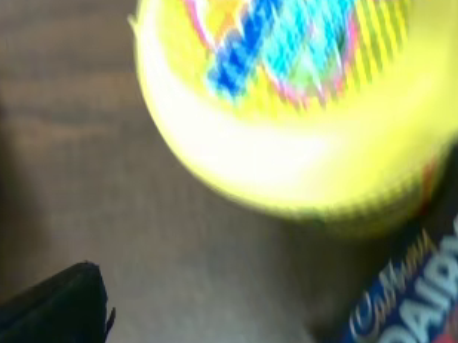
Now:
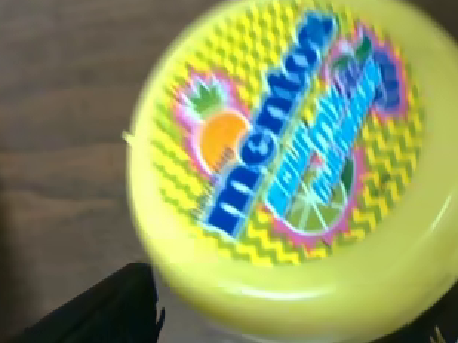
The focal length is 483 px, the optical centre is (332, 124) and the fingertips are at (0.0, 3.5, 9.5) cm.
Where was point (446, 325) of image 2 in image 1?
[433, 227]
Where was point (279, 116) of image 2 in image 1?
out of view
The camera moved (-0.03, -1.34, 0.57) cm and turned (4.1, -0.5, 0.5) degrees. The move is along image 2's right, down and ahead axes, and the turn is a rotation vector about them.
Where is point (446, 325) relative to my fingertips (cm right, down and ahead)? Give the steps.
In image 1: (433, 227)
Lens distortion: small
With the camera's turn undone = (433, 227) rotated by (-4.1, 0.5, -0.5) degrees = (440, 263)
Parallax in y = 263 - 325 = -62 px
Pixels from centre = 263 - 124 = 139 px
Depth = (focal length * move down - pixels from centre * move ahead) / parallax = (483 * (-1.34) - 139 * 0.57) / (-62) = (-647.22 - 79.23) / (-62) = -726.45 / (-62) = 11.7 cm
Right of the camera = (x - centre x) * depth / focal length = (446 - 332) * 11.7 / 483 = 2.8 cm
Down from the camera = (y - centre y) * depth / focal length = (325 - 124) * 11.7 / 483 = 4.9 cm
Offset = (right, down, depth) - fingertips = (2.8, 4.9, 11.7) - (0.0, 3.5, 9.5) = (2.8, 1.4, 2.2) cm
Between the fingers? no
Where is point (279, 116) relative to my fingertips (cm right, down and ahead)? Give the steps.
In image 1: out of view, so can't triangulate
Depth: about 6.5 cm
Right of the camera = (x - centre x) * depth / focal length = (279 - 332) * 6.5 / 483 = -0.7 cm
Down from the camera = (y - centre y) * depth / focal length = (116 - 124) * 6.5 / 483 = -0.1 cm
Offset = (right, down, depth) - fingertips = (-0.7, -0.1, 6.5) - (0.0, 3.5, 9.5) = (-0.7, -3.6, -3.0) cm
Between the fingers? no
